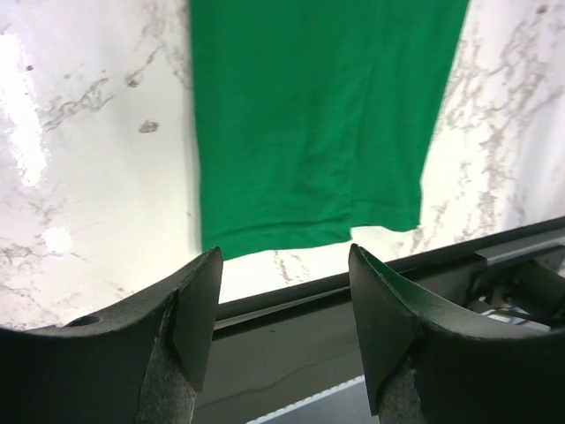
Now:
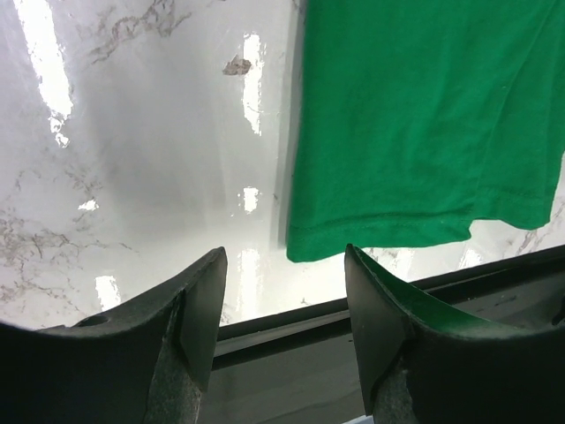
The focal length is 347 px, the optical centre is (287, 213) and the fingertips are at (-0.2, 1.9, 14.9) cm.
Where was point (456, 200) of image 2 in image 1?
[333, 211]
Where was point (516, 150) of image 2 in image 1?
[376, 172]
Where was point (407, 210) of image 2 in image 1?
[294, 220]
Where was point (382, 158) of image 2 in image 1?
[268, 183]
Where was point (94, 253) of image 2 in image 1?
[51, 261]
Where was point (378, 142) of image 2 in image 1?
[261, 172]
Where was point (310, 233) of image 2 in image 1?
[217, 239]
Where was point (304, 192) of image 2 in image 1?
[207, 209]
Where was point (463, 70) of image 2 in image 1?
[317, 119]
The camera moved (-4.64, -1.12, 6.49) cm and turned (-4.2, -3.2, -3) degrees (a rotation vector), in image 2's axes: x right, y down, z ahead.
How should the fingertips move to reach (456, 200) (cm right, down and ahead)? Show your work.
Same point in image 1: (333, 211)
Lens distortion: small
Without the rotation = (333, 211) rotated by (4.2, 3.2, 3) degrees = (354, 188)
Disparity in x = 354 - 456 = -102 px
Pixels from centre = 354 - 287 = 67 px
Depth = (focal length × move right - pixels from centre × move ahead) / disparity = (347 × (-4.64) - 67 × 6.49) / (-102) = (-1610.08 - 434.83) / (-102) = -2044.91 / (-102) = 20.0 cm
Right of the camera = (x - centre x) × depth / focal length = (456 - 287) × 20.0 / 347 = 9.7 cm
Down from the camera = (y - centre y) × depth / focal length = (200 - 213) × 20.0 / 347 = -0.7 cm
Offset = (right, down, depth) - fingertips = (9.7, -0.7, 20.0) - (-0.2, 1.9, 14.9) = (9.9, -2.6, 5.1) cm
Between the fingers? no
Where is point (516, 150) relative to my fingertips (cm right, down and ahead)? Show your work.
Same point in image 1: (376, 172)
Lens distortion: small
Without the rotation = (376, 172) rotated by (4.2, 3.2, 3) degrees = (401, 150)
Disparity in x = 401 - 516 = -115 px
Pixels from centre = 401 - 287 = 114 px
Depth = (focal length × move right - pixels from centre × move ahead) / disparity = (347 × (-4.64) - 114 × 6.49) / (-115) = (-1610.08 - 739.86) / (-115) = -2349.94 / (-115) = 20.4 cm
Right of the camera ≈ 13.7 cm
Down from the camera ≈ -3.7 cm
Offset = (right, down, depth) - fingertips = (13.7, -3.7, 20.4) - (-0.2, 1.9, 14.9) = (13.9, -5.6, 5.5) cm
Between the fingers? no
